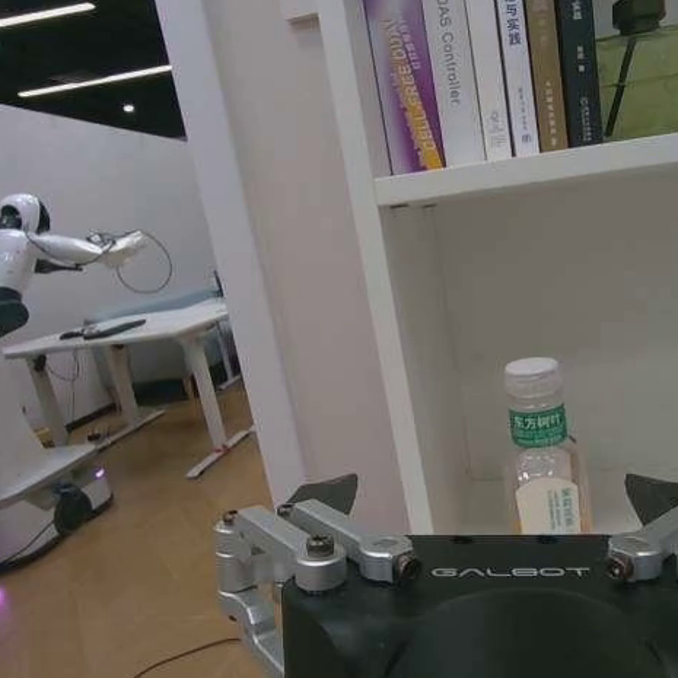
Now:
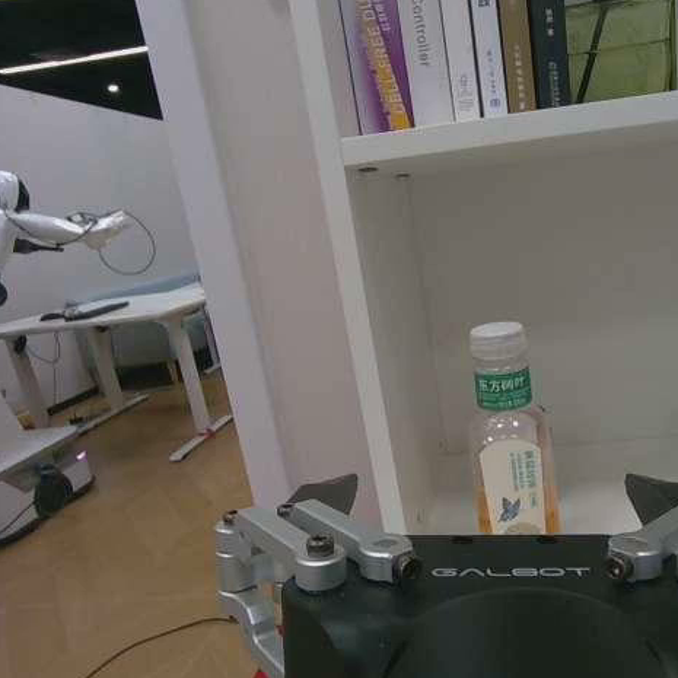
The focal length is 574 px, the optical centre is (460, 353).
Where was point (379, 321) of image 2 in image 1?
[412, 357]
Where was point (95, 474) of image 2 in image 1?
[114, 492]
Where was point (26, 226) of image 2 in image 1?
[47, 247]
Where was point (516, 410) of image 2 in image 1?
[552, 446]
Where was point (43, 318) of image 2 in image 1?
[62, 337]
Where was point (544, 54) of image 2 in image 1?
[575, 90]
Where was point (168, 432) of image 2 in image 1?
[184, 448]
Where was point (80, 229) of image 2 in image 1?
[99, 250]
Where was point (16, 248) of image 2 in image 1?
[37, 268]
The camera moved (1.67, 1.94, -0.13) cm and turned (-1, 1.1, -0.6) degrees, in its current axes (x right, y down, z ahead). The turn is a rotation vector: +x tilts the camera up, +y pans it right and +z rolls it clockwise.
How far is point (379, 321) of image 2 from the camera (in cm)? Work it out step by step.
In image 1: (412, 357)
Lens distortion: small
With the camera's turn undone = (412, 357) rotated by (1, -1.1, 0.6) degrees = (401, 346)
Disparity in y = 346 - 321 = 25 px
Pixels from centre = 346 - 353 = -7 px
Depth = (focal length · move down - pixels from centre · move ahead) / disparity = (574 · 1.94 - (-7) · (-0.13)) / 25 = (1113.56 - 0.91) / 25 = 1112.65 / 25 = 44.5 cm
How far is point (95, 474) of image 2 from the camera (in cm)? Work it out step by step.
In image 1: (114, 492)
Lens distortion: small
With the camera's turn undone = (114, 492) rotated by (1, -1.1, 0.6) degrees = (99, 479)
Disparity in y = 479 - 474 = 5 px, too small to triangulate
Depth ≈ 265.3 cm
